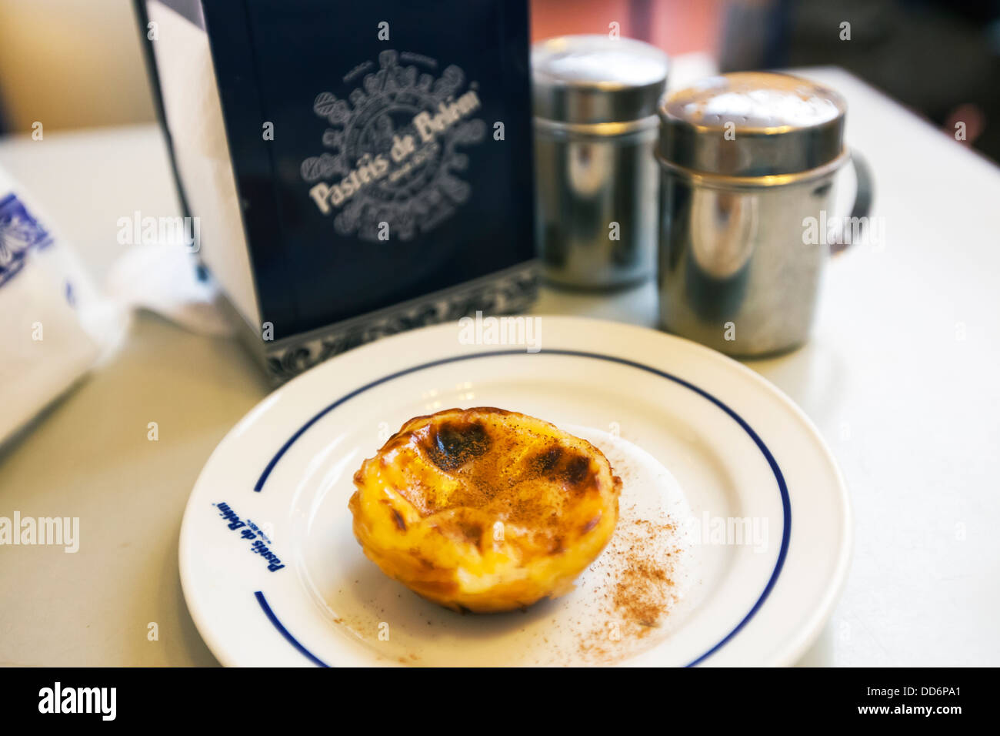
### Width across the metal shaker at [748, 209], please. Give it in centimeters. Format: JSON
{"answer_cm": 6.9}

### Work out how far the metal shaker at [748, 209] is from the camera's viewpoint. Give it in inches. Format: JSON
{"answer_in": 18.2}

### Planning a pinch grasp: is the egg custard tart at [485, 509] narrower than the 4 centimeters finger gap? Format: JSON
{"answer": false}

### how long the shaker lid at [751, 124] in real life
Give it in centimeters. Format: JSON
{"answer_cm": 6.0}

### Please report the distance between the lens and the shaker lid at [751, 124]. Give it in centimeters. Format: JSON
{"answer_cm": 44.9}

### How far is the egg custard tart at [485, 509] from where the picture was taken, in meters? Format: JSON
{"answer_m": 0.398}

